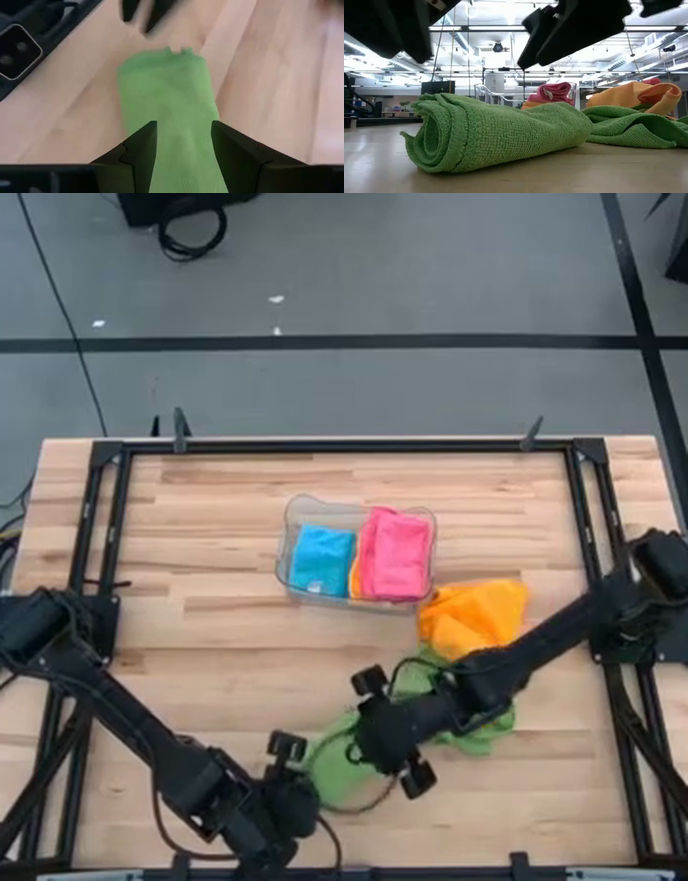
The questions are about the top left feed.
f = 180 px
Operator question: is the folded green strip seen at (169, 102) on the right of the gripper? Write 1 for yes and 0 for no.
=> 0
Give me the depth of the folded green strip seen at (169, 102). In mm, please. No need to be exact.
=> The camera is separated from the folded green strip seen at (169, 102) by 190 mm.
